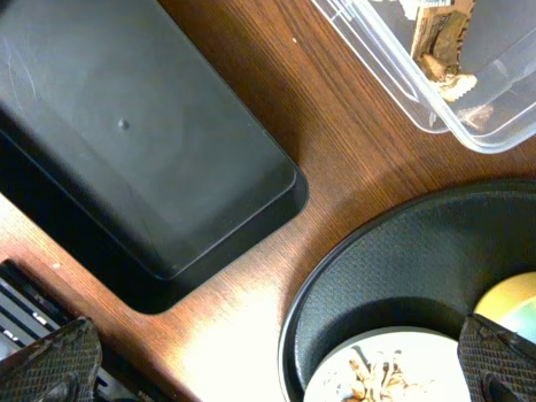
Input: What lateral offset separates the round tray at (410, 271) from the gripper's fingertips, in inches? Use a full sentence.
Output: Taken left-right from the claw, the round tray at (410, 271) is located 4.5 in to the right.
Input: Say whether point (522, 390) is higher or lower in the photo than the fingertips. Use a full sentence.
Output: Point (522, 390) is lower in the photo.
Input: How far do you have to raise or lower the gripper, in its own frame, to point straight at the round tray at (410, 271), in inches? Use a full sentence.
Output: The up/down move of the end effector in its own frame that lines it up with the round tray at (410, 271) is 5.0 in down.
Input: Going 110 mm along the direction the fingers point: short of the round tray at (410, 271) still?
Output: yes
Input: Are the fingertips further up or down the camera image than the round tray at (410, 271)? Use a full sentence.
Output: In the camera image, the fingertips appear further down.
